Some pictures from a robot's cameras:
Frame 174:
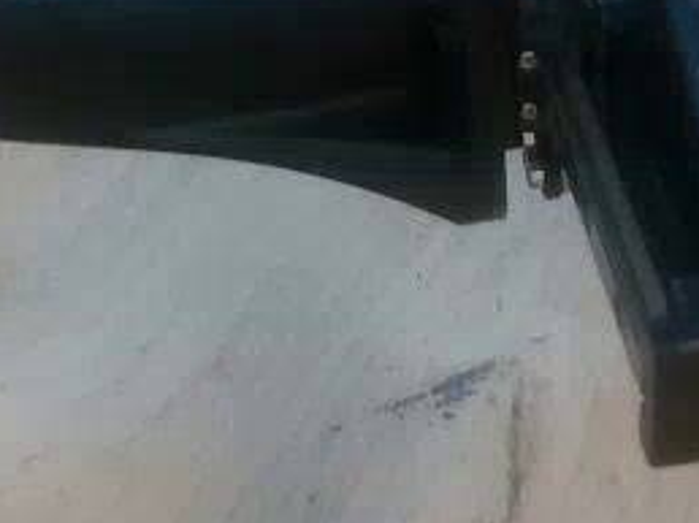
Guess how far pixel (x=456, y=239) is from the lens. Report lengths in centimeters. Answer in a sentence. Pixel (x=456, y=239) sits about 41.8 cm away.
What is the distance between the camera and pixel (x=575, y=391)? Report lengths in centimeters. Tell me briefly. Approximately 39.0 cm.
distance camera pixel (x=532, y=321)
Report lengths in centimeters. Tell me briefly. Estimated at 40.3 cm.
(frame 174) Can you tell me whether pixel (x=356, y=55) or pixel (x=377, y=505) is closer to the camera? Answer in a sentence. Pixel (x=356, y=55) is nearer the lens.
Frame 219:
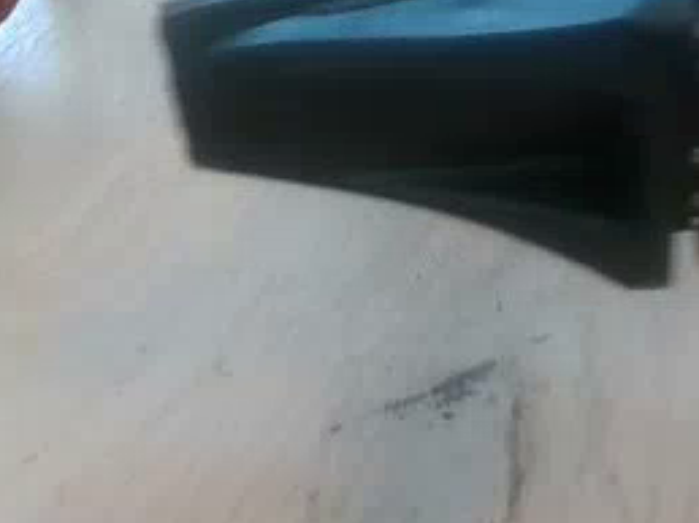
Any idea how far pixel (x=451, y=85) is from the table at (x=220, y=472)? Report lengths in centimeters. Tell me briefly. Estimated: 15.8 cm.
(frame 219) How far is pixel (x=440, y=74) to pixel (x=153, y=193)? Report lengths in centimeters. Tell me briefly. About 20.1 cm apart.
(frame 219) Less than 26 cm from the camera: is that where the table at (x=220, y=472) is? no
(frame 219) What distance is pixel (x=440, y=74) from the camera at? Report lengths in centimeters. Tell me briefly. Around 21.8 cm.
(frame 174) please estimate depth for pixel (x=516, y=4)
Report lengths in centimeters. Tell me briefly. Maybe 20.5 cm.
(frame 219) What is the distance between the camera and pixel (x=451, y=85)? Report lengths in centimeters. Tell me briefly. 21.9 cm or so.
